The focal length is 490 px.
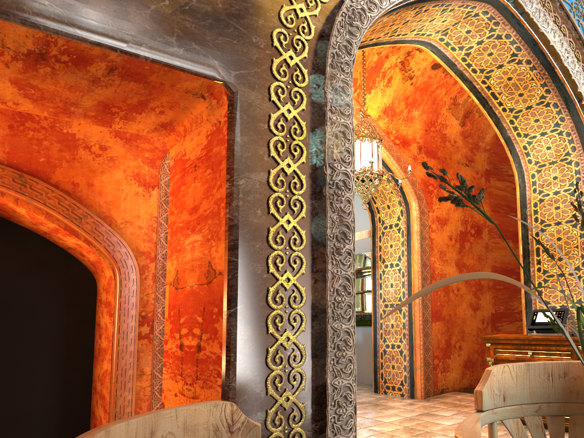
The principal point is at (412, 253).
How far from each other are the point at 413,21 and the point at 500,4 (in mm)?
912

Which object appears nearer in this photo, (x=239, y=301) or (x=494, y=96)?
(x=239, y=301)

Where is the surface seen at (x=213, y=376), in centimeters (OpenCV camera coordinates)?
(-108, 68, 269)

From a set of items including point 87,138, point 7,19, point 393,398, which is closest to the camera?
point 7,19

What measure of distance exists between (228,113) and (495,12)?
328cm

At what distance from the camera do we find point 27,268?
17.1ft

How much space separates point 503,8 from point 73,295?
555cm

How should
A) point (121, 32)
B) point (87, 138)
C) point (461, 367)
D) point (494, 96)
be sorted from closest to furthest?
1. point (121, 32)
2. point (87, 138)
3. point (494, 96)
4. point (461, 367)

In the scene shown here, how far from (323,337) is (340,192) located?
2.96ft

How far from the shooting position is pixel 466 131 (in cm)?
897

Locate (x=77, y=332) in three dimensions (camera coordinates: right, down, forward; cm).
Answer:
(-372, 88, 546)

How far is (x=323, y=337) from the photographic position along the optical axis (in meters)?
2.98

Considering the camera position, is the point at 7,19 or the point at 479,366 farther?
the point at 479,366

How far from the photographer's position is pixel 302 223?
2.97m

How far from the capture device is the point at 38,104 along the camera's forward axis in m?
2.90

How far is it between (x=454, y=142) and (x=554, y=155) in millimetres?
3088

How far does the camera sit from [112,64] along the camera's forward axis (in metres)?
2.49

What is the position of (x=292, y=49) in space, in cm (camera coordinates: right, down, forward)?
(-75, -128, 305)

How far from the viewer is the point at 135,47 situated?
7.97 feet

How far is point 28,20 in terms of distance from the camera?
2141mm

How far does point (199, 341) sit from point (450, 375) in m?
5.95

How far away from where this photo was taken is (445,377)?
8174 millimetres
